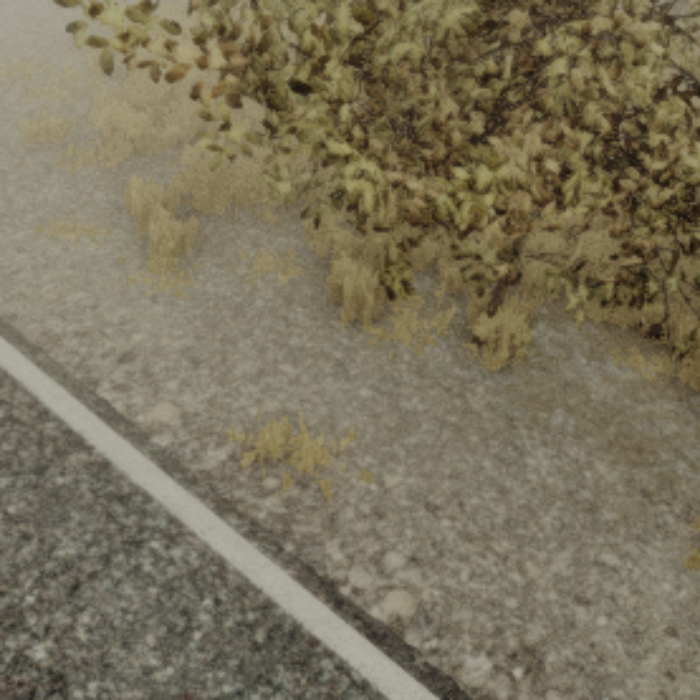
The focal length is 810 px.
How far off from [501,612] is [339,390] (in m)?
1.91

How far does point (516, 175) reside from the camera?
376cm

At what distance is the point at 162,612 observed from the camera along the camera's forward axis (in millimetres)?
4104

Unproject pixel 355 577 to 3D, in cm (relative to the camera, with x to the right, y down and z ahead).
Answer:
(4, 122, 451)

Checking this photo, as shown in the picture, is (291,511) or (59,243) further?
(59,243)

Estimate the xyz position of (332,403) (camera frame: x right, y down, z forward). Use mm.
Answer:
(-108, 345, 5586)

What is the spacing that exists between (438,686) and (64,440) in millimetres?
2548

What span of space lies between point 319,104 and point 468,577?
8.91 feet

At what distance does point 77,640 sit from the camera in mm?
3943

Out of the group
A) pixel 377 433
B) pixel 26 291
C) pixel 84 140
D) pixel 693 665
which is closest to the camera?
pixel 693 665

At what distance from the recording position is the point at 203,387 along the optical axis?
18.4 feet

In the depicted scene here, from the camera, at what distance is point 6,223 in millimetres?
6963

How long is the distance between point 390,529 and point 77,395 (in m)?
2.16

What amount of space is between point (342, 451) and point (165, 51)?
2.81m

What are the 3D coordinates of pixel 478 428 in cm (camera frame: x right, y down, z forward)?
(89, 51, 550)

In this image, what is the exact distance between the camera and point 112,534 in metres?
4.44

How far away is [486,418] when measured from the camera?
558 cm

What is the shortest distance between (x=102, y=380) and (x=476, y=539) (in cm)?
267

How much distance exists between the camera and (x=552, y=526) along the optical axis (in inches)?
193

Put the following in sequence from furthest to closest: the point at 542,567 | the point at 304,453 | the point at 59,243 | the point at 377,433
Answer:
the point at 59,243 → the point at 377,433 → the point at 304,453 → the point at 542,567

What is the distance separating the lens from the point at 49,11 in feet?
38.3

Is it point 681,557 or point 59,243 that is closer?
point 681,557

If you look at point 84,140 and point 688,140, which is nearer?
point 688,140
